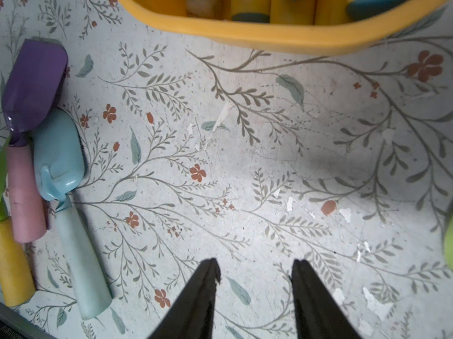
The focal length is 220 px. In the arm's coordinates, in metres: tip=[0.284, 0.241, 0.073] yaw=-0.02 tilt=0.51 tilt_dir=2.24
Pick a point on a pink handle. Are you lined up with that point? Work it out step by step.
Pink handle: at (29, 226)
Where the gripper would land: (288, 216)
Offset right in the picture: about -0.279 m
Offset up in the picture: about -0.041 m
Picture right, in the arm's axes = (cos(yaw), sin(yaw)) = (cos(-0.02), sin(-0.02)) = (1.000, -0.020)
Picture up, in the arm's axes = (-sin(yaw), cos(yaw)) = (0.020, 1.000)
Move = offset right * picture right + offset up * picture up = -0.279 * (1.000, -0.020) + (-0.041) * (0.020, 1.000) = (-0.280, -0.035) m
Target = tip + move = (0.284, 0.241) + (-0.280, -0.035) = (0.004, 0.206) m
Distance to move = sqrt((-0.280)^2 + (-0.035)^2) = 0.282 m
Lined up (within 0.02 m)? 0.282 >= 0.02, so no
